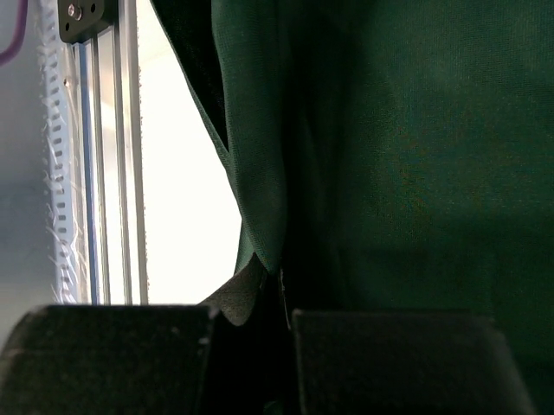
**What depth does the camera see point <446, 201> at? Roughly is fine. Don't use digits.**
Twelve centimetres

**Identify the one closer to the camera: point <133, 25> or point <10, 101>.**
Point <133, 25>

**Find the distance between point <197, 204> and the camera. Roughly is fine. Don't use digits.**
Twenty centimetres

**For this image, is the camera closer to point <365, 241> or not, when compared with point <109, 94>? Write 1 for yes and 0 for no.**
1

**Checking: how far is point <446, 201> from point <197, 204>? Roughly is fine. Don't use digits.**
Thirteen centimetres

